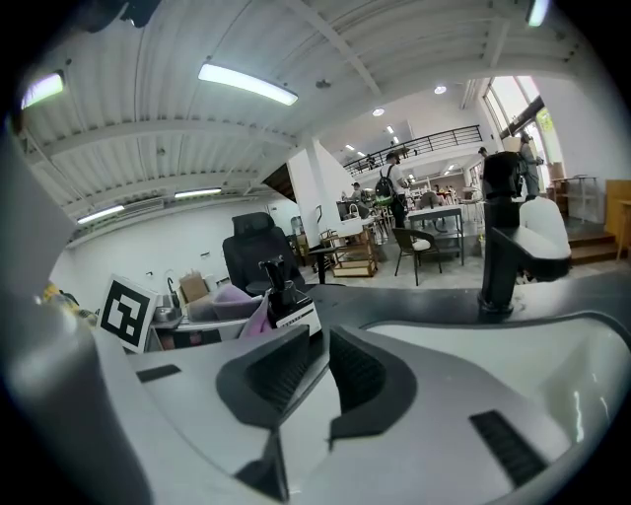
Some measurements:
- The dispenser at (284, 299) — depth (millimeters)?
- 192 millimeters.
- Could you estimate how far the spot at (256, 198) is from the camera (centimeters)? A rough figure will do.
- 532 centimeters.
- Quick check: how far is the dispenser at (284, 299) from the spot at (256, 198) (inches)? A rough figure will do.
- 238 inches.
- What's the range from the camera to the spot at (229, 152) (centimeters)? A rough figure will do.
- 248 centimeters.
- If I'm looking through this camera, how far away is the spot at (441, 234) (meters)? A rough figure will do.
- 1.79 meters.
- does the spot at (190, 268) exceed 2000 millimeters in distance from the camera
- Yes.
